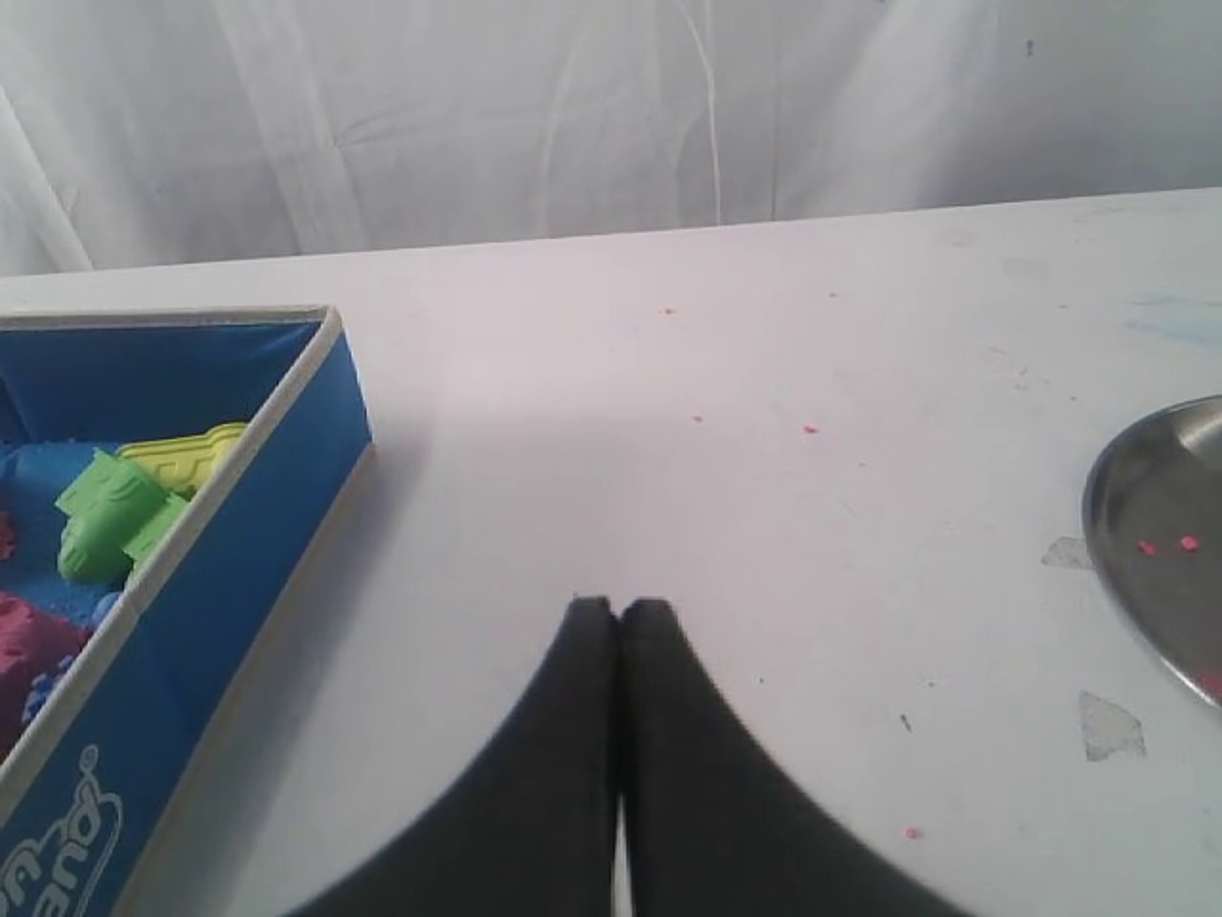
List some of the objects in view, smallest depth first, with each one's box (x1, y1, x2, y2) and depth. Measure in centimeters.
blue box: [0, 309, 370, 917]; 29.6 cm
green toy: [55, 451, 187, 585]; 43.6 cm
metal bowl: [1083, 395, 1222, 705]; 43.8 cm
yellow toy: [116, 422, 246, 499]; 45.5 cm

